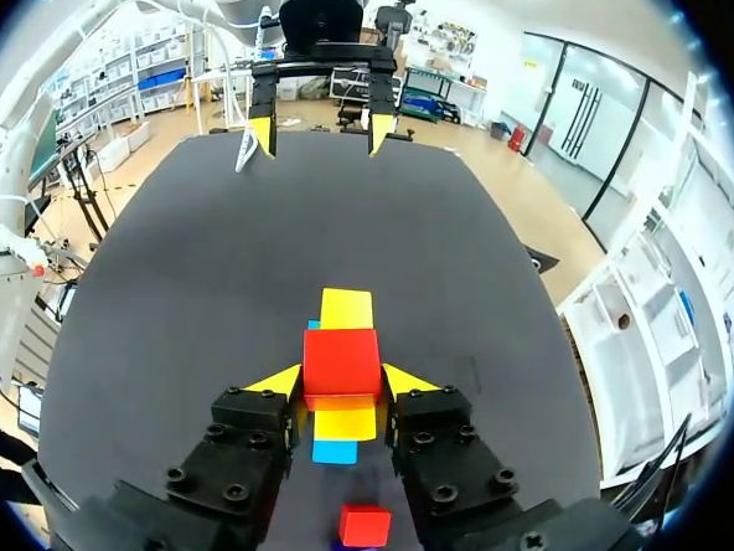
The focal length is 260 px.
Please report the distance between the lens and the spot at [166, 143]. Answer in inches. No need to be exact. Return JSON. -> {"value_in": 77}
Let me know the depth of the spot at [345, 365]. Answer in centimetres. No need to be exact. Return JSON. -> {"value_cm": 10}
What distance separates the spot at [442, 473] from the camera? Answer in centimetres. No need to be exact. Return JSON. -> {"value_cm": 5}
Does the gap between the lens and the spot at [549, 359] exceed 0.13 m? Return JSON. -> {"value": true}
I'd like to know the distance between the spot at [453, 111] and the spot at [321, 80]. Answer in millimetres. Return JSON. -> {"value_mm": 2198}
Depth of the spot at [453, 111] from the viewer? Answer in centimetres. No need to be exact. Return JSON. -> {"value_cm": 362}
